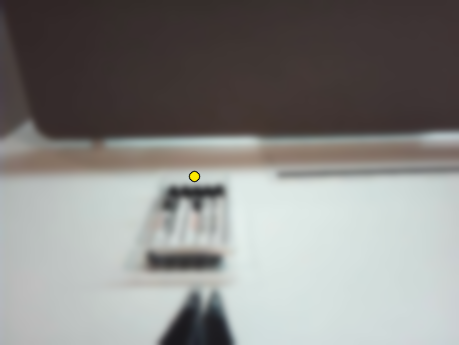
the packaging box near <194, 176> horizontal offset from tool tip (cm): left by 5.6
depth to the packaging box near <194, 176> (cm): 48.9
